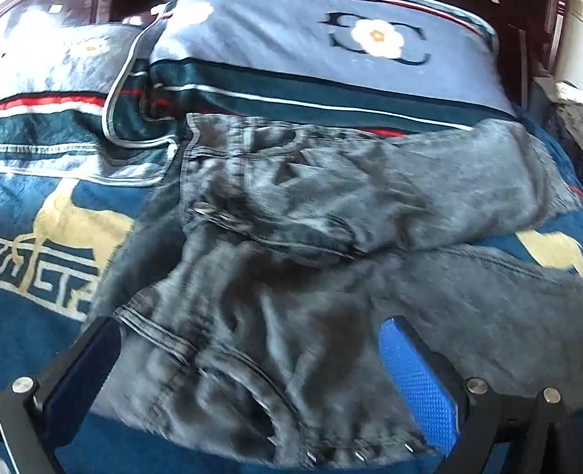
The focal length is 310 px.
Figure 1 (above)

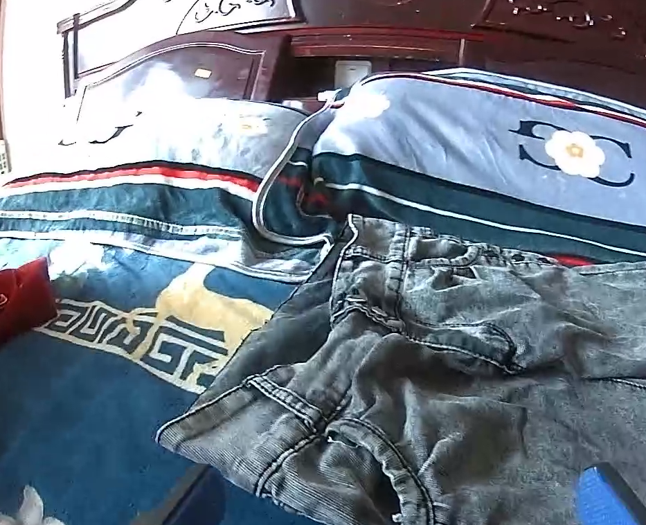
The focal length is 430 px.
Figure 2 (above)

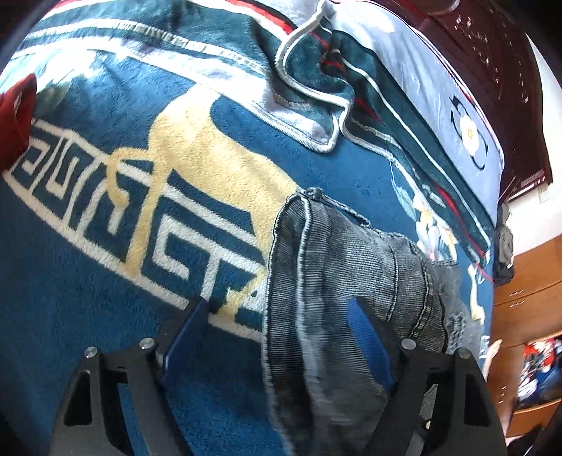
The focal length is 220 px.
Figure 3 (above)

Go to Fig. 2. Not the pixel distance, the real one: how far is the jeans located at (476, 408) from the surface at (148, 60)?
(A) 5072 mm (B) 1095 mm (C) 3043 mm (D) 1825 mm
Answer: (B) 1095 mm
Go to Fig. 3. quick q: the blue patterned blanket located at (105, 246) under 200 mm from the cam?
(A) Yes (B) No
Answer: (A) Yes
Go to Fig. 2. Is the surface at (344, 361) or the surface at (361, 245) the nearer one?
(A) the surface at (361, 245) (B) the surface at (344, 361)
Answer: (B) the surface at (344, 361)
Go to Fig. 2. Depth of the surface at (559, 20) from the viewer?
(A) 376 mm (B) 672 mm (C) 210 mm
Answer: (B) 672 mm
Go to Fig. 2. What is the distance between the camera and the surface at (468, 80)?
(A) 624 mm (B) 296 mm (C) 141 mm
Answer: (A) 624 mm
